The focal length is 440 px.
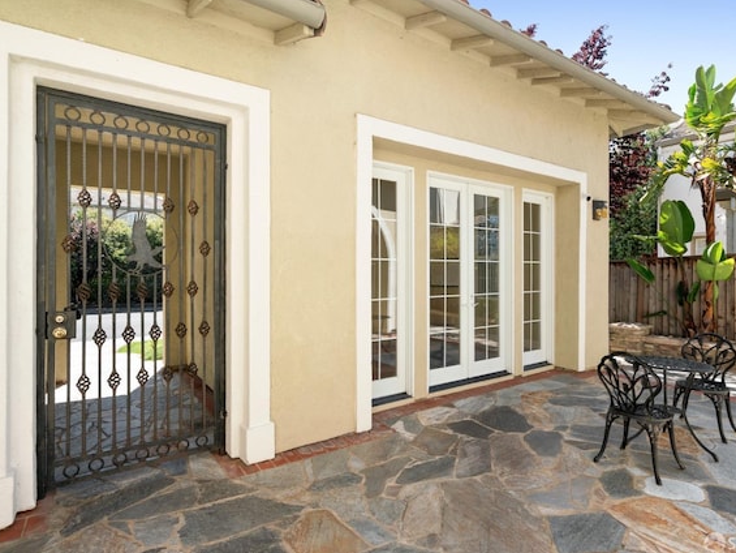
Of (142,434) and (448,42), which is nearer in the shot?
(142,434)

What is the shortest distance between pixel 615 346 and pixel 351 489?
316 inches

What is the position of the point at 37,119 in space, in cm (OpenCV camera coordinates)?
(-254, -120, 344)

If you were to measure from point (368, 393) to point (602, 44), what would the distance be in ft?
38.5

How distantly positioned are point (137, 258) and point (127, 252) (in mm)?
190

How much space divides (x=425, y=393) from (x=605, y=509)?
2.91m

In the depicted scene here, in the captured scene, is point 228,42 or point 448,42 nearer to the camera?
point 228,42

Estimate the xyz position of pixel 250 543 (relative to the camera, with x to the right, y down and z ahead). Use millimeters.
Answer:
(-783, 1785, 2974)

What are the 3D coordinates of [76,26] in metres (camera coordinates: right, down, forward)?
(-2.19, -1.87, 3.36)

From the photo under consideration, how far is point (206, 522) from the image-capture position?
127 inches

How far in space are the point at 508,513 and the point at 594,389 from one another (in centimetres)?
401

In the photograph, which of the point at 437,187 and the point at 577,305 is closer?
the point at 437,187

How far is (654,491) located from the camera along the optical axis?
11.8 feet

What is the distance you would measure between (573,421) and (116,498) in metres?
4.74

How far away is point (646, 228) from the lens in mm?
17489

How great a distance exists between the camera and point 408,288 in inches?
233

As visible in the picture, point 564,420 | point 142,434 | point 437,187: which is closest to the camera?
point 142,434

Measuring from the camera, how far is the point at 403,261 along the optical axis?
5.91m

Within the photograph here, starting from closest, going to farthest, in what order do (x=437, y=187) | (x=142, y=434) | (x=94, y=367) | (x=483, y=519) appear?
(x=483, y=519), (x=142, y=434), (x=437, y=187), (x=94, y=367)

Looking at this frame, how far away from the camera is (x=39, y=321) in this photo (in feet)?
11.4

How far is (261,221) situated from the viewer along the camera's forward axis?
417cm

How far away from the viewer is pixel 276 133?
4303mm

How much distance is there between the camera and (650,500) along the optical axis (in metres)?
3.44
